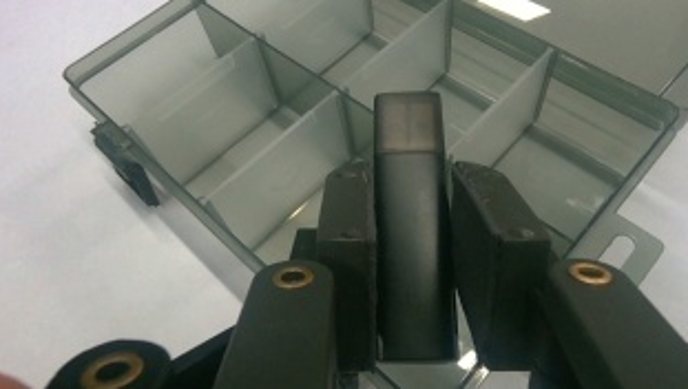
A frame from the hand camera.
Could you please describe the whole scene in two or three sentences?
A translucent, grey-tinted plastic organiser with several divided compartments rests on a pale surface. In front of it, two dark gripper jaws with brass-coloured rings at their joints are on either side of a dark, rectangular object.

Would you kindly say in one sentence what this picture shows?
A dark gripper is holding a dark rectangular object with a translucent end above a clear plastic box divided into compartments.

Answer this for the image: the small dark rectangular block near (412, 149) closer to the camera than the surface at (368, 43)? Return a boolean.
true

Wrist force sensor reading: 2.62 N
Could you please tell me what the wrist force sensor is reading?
The wrist force sensor reads 2.62 N.

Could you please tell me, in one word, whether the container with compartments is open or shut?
Open

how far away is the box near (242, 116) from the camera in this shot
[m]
0.213

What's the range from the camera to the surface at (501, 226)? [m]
0.077

